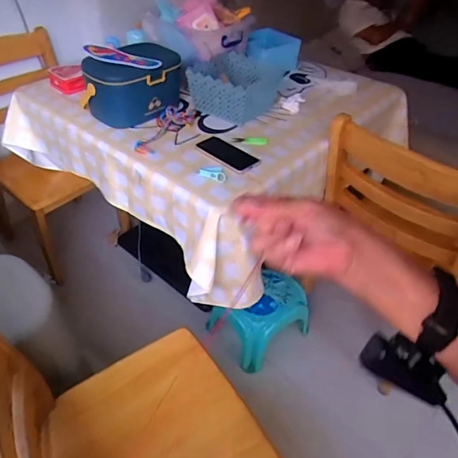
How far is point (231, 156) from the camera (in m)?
1.069
